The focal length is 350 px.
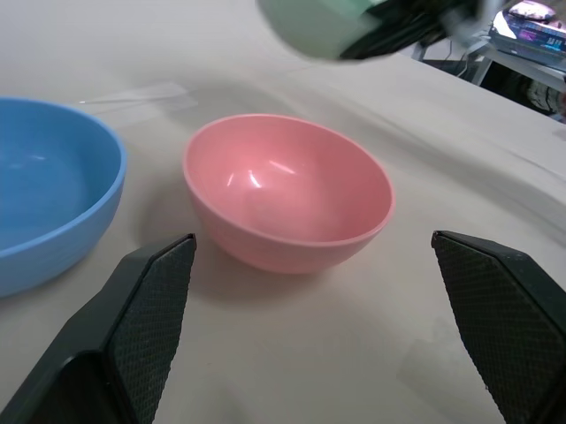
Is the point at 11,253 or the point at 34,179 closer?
the point at 11,253

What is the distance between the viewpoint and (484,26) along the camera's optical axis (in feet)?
0.784

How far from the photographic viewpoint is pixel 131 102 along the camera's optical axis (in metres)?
0.355

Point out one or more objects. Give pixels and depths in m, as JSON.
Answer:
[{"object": "blue bowl", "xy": [49, 185], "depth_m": 0.228}, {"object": "pink bowl", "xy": [287, 190], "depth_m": 0.288}]

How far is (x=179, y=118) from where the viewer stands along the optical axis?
1.148ft

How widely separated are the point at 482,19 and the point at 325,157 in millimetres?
141

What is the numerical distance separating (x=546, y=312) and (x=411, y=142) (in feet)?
1.306

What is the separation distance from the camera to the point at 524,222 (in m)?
0.349

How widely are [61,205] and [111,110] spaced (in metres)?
0.148

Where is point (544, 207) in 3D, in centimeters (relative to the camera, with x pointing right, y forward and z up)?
(28.9, 38.1, 0.7)

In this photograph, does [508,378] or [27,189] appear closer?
[508,378]

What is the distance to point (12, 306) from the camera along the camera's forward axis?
17.6 centimetres

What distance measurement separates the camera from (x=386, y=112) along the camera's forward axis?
482 mm

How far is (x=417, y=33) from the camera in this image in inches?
9.61

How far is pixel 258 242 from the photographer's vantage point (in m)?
0.170

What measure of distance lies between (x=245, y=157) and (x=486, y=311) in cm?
21.8

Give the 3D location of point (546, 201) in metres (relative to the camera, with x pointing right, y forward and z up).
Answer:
(0.299, 0.392, 0.013)

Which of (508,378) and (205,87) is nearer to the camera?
(508,378)
